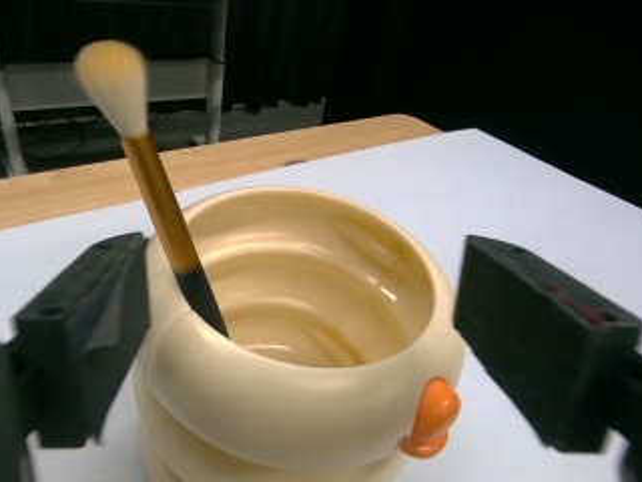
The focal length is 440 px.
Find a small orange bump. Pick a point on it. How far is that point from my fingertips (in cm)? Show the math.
Where the fingertips would meet: pixel (298, 270), depth ≈ 11.4 cm
Small orange bump: pixel (440, 406), depth ≈ 10.4 cm
Ahead = object depth - fingertip depth = 10.4 - 11.4 = -1.0 cm
Right of the fingertips ≈ 3.3 cm
Down from the fingertips ≈ 3.2 cm
Distance = √(ahead² + right² + down²) = √((-1.0)² + 3.3² + 3.2²) = 4.7 cm
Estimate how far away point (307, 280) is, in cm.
18.2
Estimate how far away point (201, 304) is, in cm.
10.1
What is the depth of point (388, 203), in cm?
35.8
